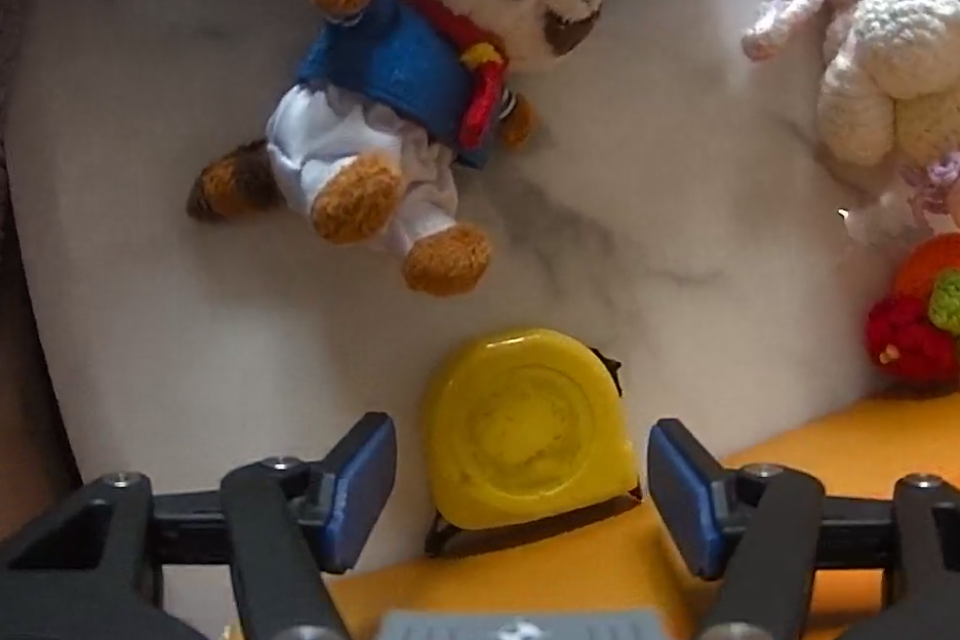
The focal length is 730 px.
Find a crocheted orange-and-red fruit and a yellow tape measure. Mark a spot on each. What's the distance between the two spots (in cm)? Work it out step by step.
Crocheted orange-and-red fruit: pixel (942, 321), depth ≈ 17.1 cm
Yellow tape measure: pixel (523, 428), depth ≈ 16.2 cm
Difference in the image plane ≈ 11.3 cm
Depth difference = 17.1 - 16.2 = 0.9 cm
Straight-line distance = √(difference in the image plane² + depth difference²) = √(11.3² + 0.9²) = 11.3 cm
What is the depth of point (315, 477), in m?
0.093
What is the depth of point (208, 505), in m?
0.081
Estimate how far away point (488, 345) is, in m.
0.163
